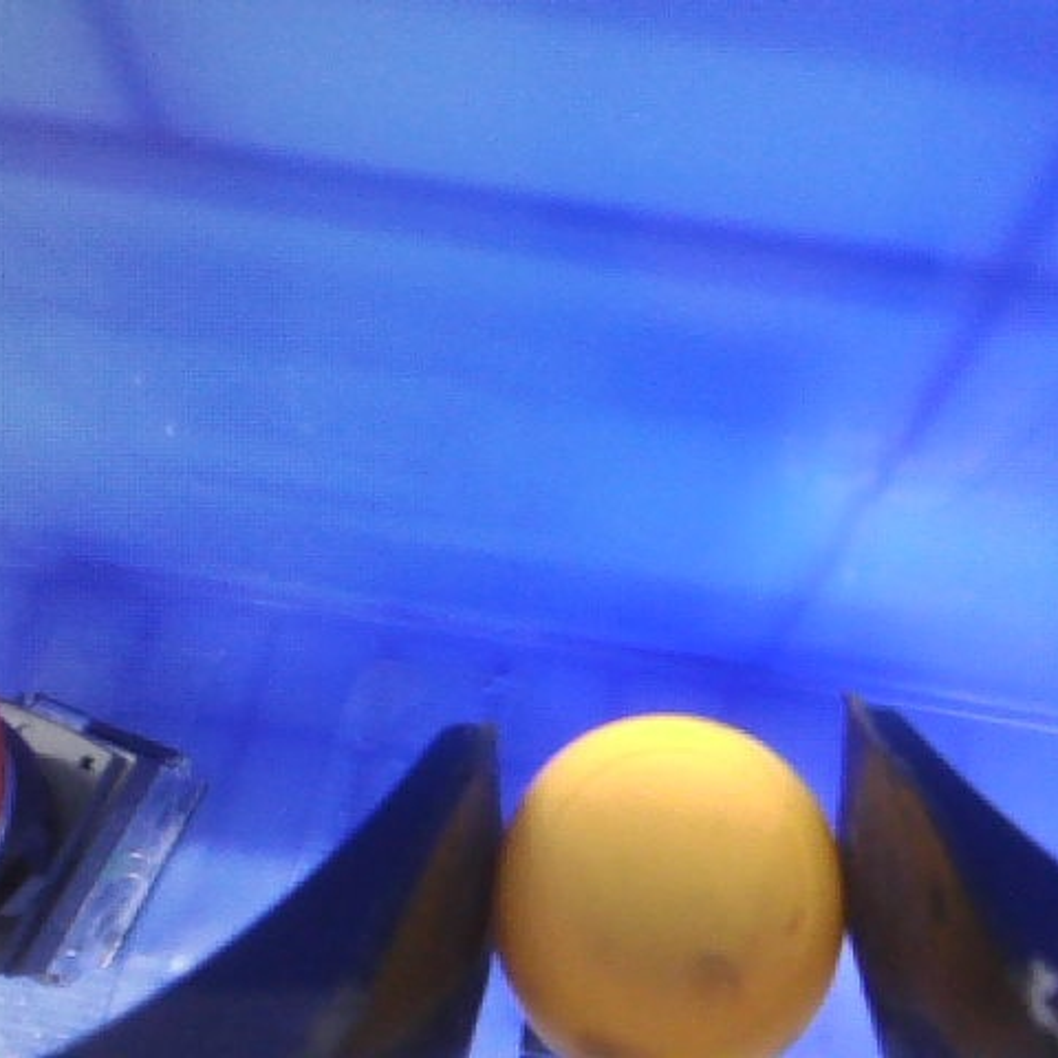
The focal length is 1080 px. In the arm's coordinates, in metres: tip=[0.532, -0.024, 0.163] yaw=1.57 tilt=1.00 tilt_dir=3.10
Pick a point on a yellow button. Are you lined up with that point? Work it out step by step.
Yellow button: pixel (673, 884)
Going straight down, the gripper lands at: (671, 799)
Gap right in the image ≈ -0.001 m
Gap up in the image ≈ -0.012 m
Image right, in the arm's axes = (cos(yaw), sin(yaw)) = (cos(1.57), sin(1.57)) = (0.001, 1.000)
Image up, in the arm's axes = (-sin(yaw), cos(yaw)) = (-1.000, 0.001)
Move = gap right × image right + gap up × image up = -0.001 × (0.001, 1.000) + (-0.012) × (-1.000, 0.001) = (0.012, -0.001) m
Target = tip + move = (0.532, -0.024) + (0.012, -0.001) = (0.544, -0.025) m
Distance to move = √(0.012² + (-0.001)²) = 0.012 m
Lined up (within 0.02 m)? 0.012 < 0.02, so yes
